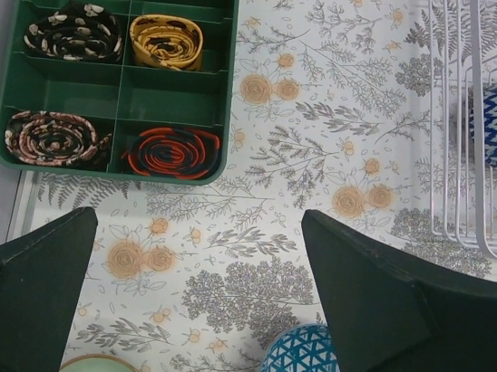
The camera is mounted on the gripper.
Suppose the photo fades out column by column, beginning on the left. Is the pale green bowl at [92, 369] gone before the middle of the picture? yes
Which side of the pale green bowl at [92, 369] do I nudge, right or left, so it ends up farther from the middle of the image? right
